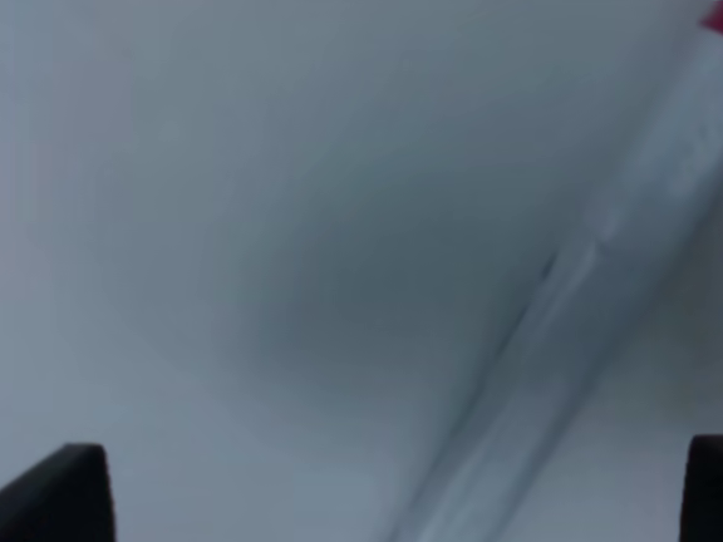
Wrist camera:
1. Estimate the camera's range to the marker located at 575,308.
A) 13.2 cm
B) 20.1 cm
A
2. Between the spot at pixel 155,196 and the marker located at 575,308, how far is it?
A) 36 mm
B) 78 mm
B
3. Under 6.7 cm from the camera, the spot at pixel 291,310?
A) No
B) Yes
A
